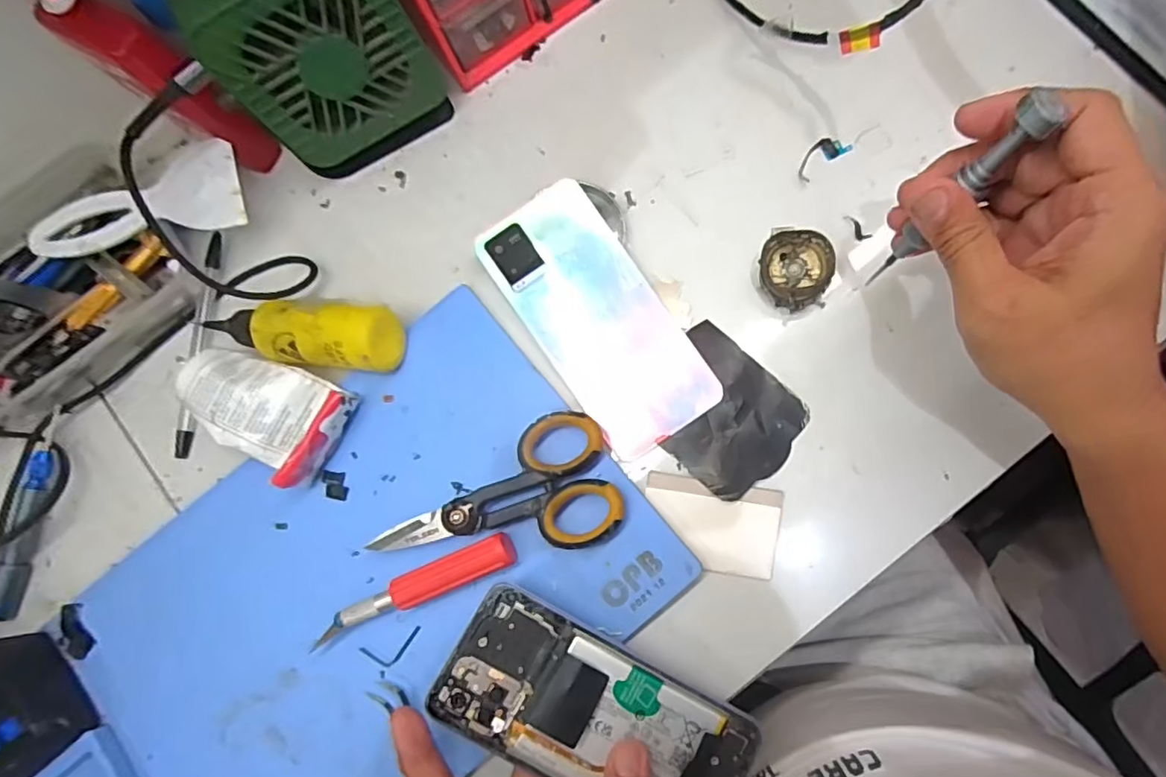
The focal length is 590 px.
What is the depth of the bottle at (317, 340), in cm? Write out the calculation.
Opposite edges: (205, 326), (406, 340)
Physical span across the line of sight ≈ 11.6 cm
Apparent span = √((406 - 205)² + (340 - 326)²) = 201 px
Depth = focal length · physical span / apparent span = 590 · 11.6 / 201 = 34.0 cm
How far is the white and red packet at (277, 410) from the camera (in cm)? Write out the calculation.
Opposite edges: (177, 372), (334, 449)
Physical span across the line of sight ≈ 9.9 cm
Apparent span = √((334 - 177)² + (449 - 372)²) = 175 px
Depth = focal length · physical span / apparent span = 590 · 9.9 / 175 = 33.4 cm
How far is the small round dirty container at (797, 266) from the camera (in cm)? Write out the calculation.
Opposite edges: (794, 228), (794, 313)
Physical span across the line of sight ≈ 4.9 cm
Apparent span = 313 - 228 = 85 px
Depth = focal length · physical span / apparent span = 590 · 4.9 / 85 = 34.0 cm
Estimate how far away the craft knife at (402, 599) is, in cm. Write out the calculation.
Opposite edges: (316, 641), (516, 553)
Physical span across the line of sight ≈ 11.9 cm
Apparent span = √((516 - 316)² + (641 - 553)²) = 219 px
Depth = focal length · physical span / apparent span = 590 · 11.9 / 219 = 32.1 cm
